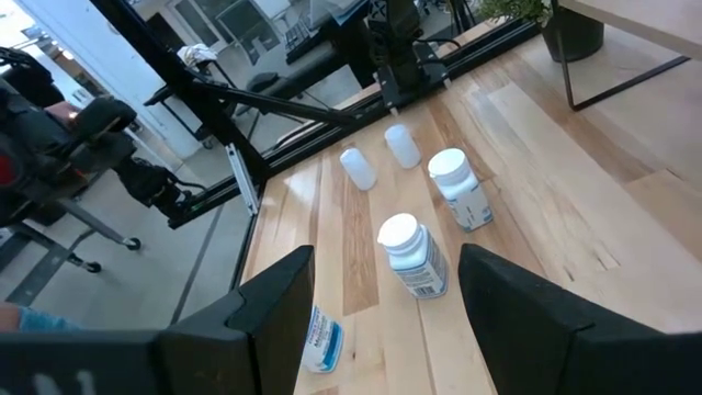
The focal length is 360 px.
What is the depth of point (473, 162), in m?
0.475
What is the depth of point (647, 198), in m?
0.319
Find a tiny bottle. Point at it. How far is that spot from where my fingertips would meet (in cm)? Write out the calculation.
Where the fingertips would meet: pixel (388, 261), depth ≈ 10.9 cm
Tiny bottle: pixel (400, 143), depth ≈ 50.7 cm
Ahead = object depth − fingertip depth = 50.7 − 10.9 = 39.8 cm
Right of the fingertips ≈ 5.6 cm
Down from the fingertips ≈ -10.1 cm
Straight-line distance = √(ahead² + right² + down²) = √(39.8² + 5.6² + (-10.1)²) = 41.4 cm
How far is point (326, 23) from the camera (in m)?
1.028
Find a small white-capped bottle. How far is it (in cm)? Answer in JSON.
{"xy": [415, 257], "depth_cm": 32.9}
